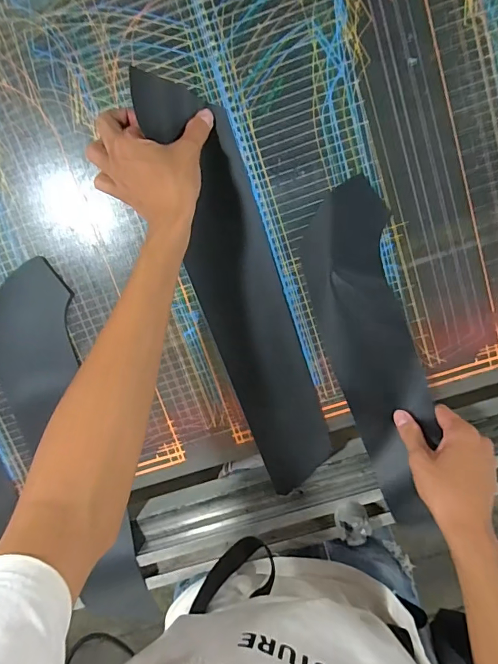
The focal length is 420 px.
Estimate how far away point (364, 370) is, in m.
0.443
